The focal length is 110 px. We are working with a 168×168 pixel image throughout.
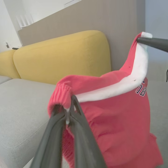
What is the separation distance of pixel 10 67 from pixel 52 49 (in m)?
0.925

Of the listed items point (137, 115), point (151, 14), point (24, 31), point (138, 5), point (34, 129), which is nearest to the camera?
point (137, 115)

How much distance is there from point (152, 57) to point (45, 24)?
1.068m

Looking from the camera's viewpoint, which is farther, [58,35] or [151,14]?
[58,35]

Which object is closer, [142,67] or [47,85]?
[142,67]

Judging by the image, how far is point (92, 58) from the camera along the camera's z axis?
74.3 centimetres

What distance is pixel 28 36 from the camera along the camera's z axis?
142.7 centimetres

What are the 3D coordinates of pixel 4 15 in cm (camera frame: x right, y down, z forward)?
(-110.7, -97.4, 146.7)

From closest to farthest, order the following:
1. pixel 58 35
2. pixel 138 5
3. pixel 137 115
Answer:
1. pixel 137 115
2. pixel 138 5
3. pixel 58 35

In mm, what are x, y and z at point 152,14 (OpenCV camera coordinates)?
(497, -511, 909)

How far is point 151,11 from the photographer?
90.2 cm

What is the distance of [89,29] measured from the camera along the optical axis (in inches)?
37.66

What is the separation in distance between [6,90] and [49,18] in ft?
2.692

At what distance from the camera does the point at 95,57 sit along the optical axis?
0.758m

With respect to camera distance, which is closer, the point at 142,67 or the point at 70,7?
the point at 142,67

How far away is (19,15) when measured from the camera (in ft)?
4.832

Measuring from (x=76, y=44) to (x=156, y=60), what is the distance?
730mm

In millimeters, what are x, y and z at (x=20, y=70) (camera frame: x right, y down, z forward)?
(-781, -174, 1315)

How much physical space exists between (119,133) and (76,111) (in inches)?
4.22

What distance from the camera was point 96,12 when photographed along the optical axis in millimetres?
869

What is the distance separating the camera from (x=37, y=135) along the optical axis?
525 millimetres

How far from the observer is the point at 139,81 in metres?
0.182

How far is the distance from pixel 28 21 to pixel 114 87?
187.1 cm
